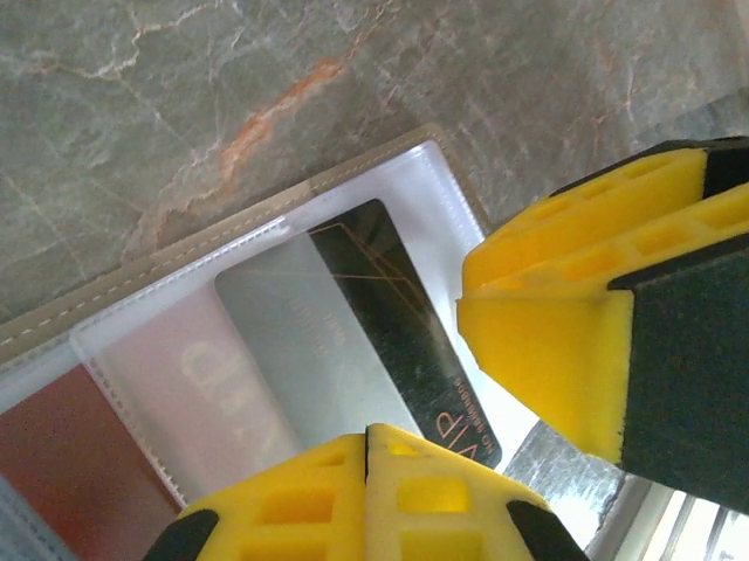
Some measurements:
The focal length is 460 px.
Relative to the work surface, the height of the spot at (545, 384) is 2 inches.
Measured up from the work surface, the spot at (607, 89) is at 0 inches.
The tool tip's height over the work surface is 1 inch.
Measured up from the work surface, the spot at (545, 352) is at 2 inches.
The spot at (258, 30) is 0 inches above the work surface.
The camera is 4 inches above the work surface.
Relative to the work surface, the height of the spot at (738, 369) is 3 inches.
